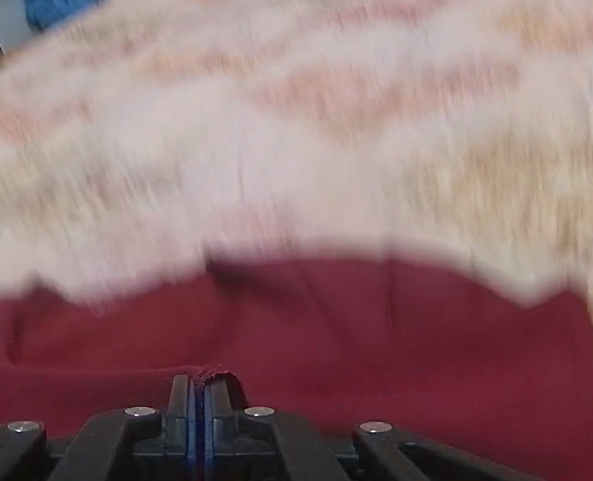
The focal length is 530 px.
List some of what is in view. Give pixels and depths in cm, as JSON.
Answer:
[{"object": "bedspread", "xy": [337, 110], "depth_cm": 49.7}, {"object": "garment", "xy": [265, 332], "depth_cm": 28.1}]

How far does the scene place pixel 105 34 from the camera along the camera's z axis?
1.087 meters

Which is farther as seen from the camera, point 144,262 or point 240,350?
point 144,262

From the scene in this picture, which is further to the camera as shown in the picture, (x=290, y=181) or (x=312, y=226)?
(x=290, y=181)

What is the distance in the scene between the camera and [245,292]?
31.1 cm

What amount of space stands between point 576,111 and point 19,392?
1.456 feet

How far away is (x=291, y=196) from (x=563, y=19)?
1.424ft

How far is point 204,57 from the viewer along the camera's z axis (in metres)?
0.754

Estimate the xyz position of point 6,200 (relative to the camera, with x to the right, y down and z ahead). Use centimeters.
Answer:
(-30.2, -4.5, 50.7)

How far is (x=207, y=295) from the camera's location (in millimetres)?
321

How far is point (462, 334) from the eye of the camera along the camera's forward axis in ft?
0.779

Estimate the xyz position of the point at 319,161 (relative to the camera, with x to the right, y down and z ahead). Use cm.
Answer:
(1.9, -6.3, 42.7)

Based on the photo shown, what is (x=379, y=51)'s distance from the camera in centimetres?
60.2

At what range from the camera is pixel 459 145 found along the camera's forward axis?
390 millimetres

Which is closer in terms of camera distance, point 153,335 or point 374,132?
point 153,335

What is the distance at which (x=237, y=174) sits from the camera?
442 mm

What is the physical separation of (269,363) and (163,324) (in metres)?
0.079

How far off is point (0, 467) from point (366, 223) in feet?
0.981
